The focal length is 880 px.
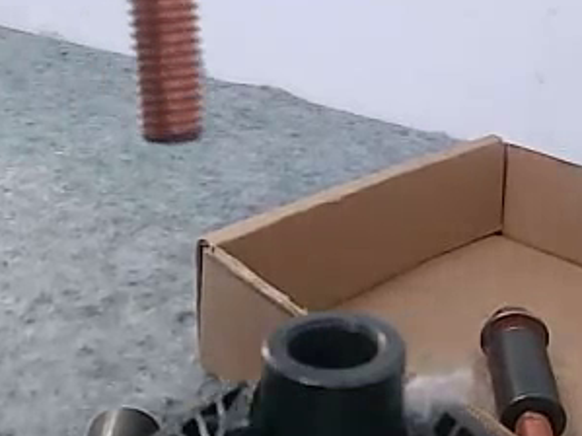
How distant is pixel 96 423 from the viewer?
0.231 metres

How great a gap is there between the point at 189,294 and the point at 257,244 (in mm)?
60

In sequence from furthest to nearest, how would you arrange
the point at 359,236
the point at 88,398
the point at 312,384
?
the point at 359,236, the point at 88,398, the point at 312,384

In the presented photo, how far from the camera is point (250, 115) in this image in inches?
19.10

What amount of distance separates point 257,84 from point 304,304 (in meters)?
0.270

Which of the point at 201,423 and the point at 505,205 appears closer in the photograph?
the point at 201,423

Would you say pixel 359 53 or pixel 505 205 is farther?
pixel 359 53

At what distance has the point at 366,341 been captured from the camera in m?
0.119

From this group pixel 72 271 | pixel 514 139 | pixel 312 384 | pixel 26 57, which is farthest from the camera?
pixel 26 57

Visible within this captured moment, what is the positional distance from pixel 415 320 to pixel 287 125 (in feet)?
0.676

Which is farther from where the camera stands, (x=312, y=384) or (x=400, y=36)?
(x=400, y=36)

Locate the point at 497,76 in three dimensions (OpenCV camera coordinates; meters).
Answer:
(0.106, -0.073, 0.445)

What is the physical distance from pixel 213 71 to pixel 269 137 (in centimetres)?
10.7

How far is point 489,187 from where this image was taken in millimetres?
342

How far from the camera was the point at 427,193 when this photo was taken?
31.9 centimetres

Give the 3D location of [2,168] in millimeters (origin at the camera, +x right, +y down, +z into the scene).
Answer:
(-127, -22, 408)

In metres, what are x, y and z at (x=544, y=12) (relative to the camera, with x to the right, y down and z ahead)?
(0.124, -0.101, 0.420)

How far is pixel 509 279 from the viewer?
0.319 meters

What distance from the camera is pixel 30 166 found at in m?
0.411

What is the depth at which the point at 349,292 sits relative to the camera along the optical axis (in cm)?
30.1

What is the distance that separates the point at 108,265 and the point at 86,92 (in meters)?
0.203

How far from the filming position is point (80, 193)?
38.7 cm

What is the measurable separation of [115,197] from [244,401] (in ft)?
0.910
